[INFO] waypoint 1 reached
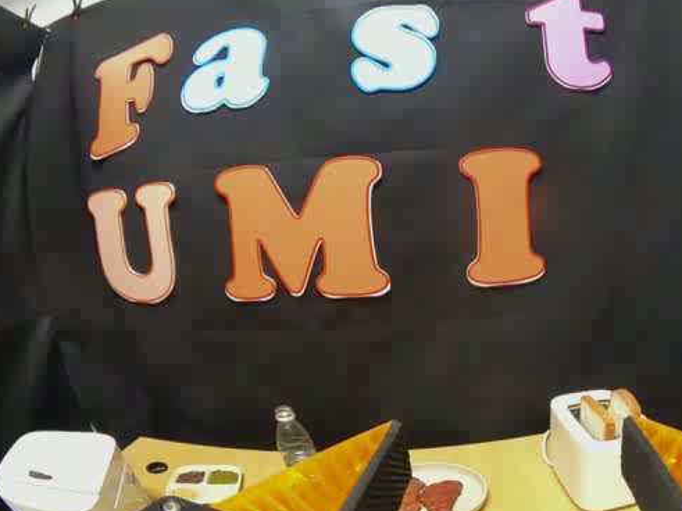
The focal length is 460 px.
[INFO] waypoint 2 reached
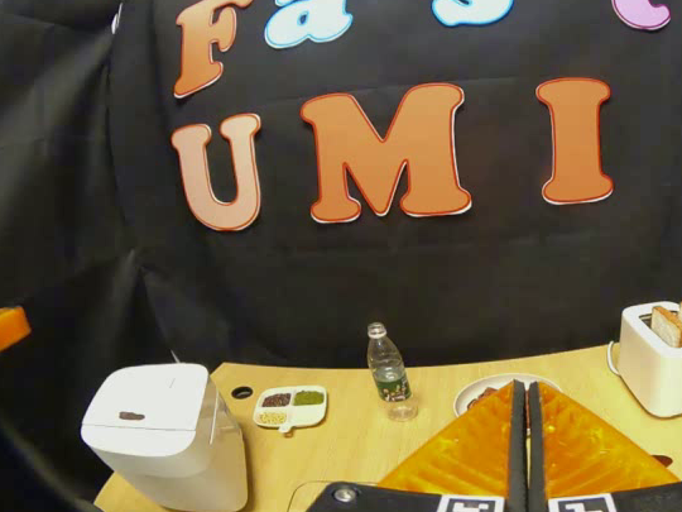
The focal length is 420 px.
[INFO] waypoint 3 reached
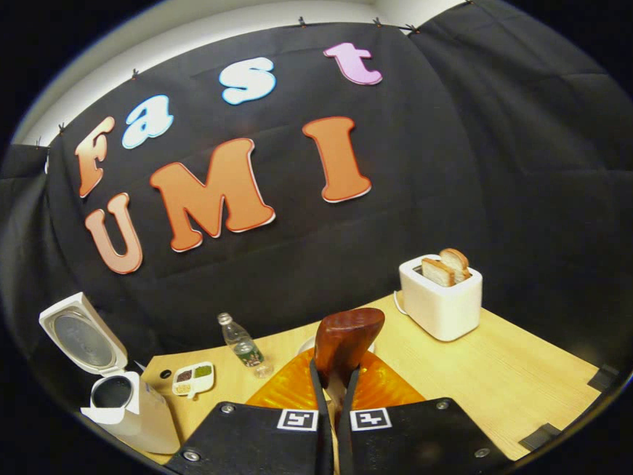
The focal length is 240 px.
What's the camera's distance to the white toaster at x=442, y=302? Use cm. 37.9 cm.
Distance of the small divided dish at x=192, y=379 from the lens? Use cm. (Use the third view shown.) 50.4 cm.
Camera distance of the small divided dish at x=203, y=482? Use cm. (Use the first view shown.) 79.9 cm.
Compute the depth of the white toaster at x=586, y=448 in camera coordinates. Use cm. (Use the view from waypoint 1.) 47.8 cm.
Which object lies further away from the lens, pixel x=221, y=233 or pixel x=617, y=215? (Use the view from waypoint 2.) Pixel x=221, y=233.
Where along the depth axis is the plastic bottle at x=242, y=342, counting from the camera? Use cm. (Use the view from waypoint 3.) 47.5 cm.
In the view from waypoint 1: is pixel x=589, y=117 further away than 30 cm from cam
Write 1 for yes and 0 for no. 1
